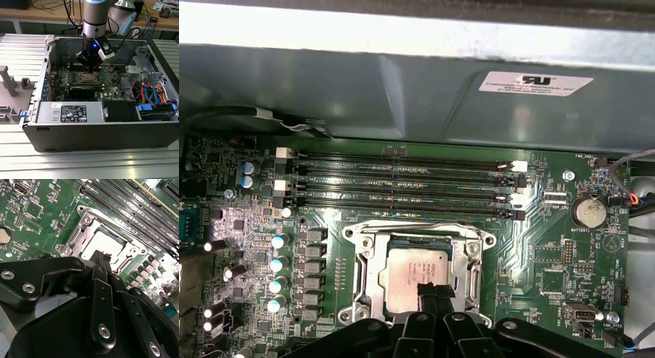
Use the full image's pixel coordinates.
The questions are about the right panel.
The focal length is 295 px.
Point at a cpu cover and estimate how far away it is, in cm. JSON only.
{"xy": [373, 286], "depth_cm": 19.1}
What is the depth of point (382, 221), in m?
0.197
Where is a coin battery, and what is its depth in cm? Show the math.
Position in the image: (588, 213)
Edges: (570, 213), (607, 213)
Apparent size = 607 - 570 = 37 px
Actual size: about 2.3 cm
Depth = focal length * actual size / apparent size = 295 * 2.3 / 37 = 18.3 cm
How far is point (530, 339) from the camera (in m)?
0.098
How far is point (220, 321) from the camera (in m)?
0.188
